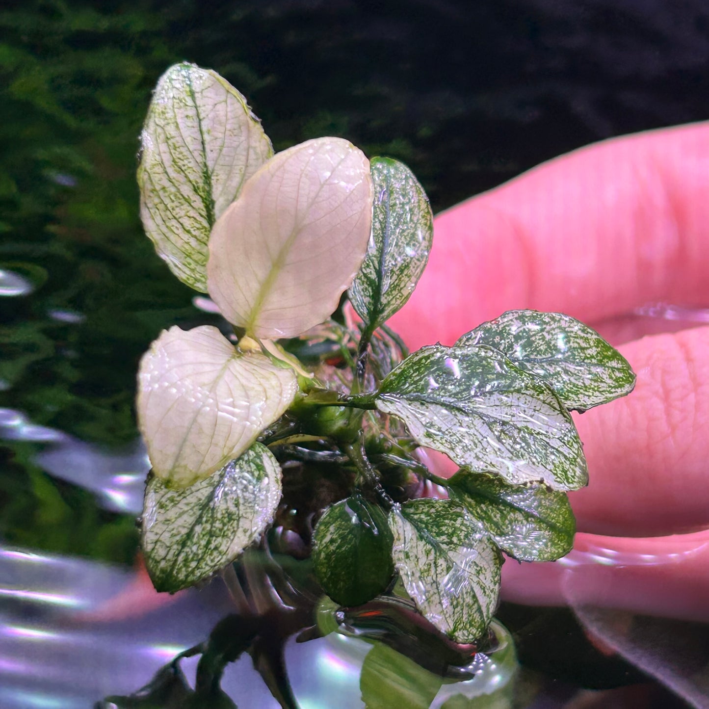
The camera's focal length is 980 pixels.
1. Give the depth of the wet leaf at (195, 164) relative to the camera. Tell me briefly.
In this image, the depth of the wet leaf at (195, 164) is roughly 0.075 m.
